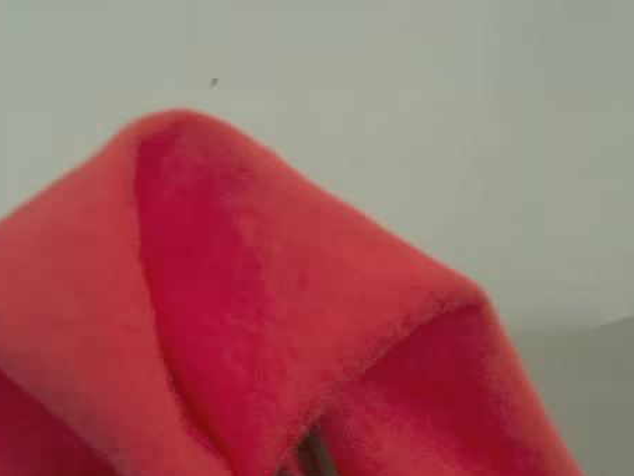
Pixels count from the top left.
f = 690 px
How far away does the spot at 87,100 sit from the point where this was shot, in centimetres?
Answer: Approximately 43.8 centimetres.
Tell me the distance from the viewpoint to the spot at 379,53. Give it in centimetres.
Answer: Around 56.7 centimetres.
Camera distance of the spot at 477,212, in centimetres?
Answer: Approximately 71.1 centimetres.
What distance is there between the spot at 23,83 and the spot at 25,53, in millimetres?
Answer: The distance is about 17 millimetres.
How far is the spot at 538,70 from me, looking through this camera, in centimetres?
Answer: Around 70.4 centimetres.
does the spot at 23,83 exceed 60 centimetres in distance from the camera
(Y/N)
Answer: N
